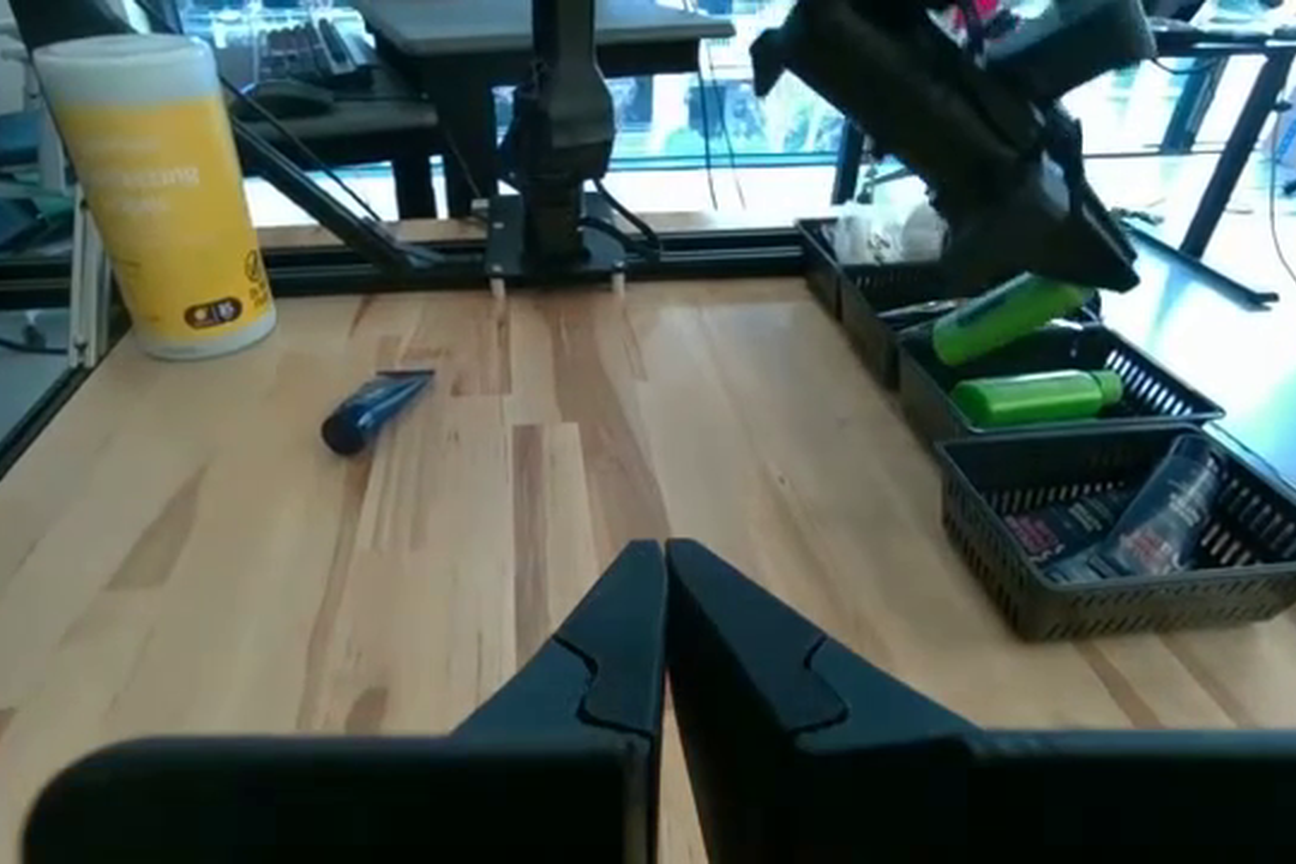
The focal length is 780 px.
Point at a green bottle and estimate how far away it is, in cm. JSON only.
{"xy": [1045, 397], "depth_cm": 46.6}
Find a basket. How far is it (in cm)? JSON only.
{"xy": [1033, 457], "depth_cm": 42.7}
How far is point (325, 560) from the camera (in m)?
0.420
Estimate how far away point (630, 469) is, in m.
0.487
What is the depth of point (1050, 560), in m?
0.397
